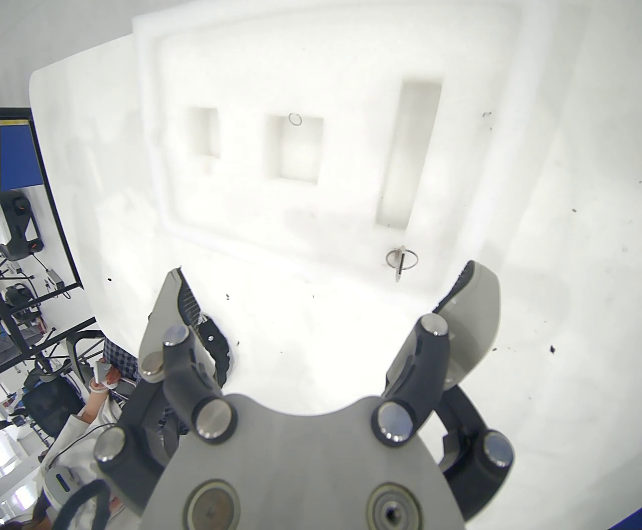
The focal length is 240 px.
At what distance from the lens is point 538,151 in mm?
147

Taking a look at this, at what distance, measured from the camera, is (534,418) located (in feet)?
0.695

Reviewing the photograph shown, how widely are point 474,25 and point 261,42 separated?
5.42 inches

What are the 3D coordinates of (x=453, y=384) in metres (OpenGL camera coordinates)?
(0.048, -0.044, -0.077)

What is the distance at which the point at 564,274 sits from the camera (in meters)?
0.165

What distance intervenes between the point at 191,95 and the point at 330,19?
13.5 centimetres

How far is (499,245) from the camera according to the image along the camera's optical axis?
178mm

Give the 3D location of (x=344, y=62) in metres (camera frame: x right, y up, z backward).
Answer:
(0.021, 0.126, -0.152)

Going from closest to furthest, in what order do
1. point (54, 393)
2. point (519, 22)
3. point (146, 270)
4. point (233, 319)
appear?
point (519, 22) < point (233, 319) < point (146, 270) < point (54, 393)

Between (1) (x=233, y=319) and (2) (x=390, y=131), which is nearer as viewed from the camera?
(2) (x=390, y=131)

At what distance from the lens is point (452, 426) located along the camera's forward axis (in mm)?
76

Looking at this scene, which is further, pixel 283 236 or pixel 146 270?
pixel 146 270

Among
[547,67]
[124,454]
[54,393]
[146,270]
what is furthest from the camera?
[54,393]

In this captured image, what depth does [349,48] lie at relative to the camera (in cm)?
14.7

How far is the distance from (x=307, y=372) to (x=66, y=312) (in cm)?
360.1

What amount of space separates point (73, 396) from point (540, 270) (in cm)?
310.1

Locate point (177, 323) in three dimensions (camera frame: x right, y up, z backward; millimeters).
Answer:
(-53, -27, -92)

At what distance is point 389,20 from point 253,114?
11.5 cm

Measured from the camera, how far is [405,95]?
0.146m

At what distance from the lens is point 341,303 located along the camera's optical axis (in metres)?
0.262

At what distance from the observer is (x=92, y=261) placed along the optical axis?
1.584 ft

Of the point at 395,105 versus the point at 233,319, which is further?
the point at 233,319
